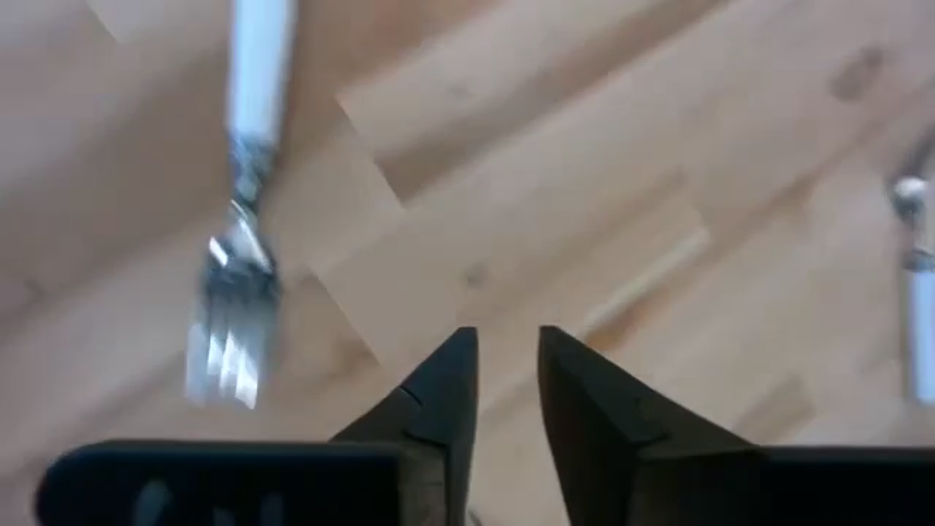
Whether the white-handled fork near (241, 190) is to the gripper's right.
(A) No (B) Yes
(A) No

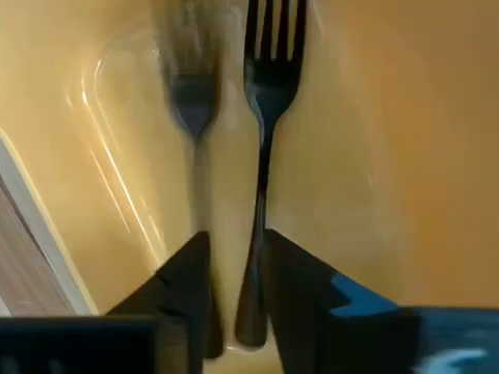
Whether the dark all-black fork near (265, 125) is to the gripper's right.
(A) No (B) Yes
(B) Yes

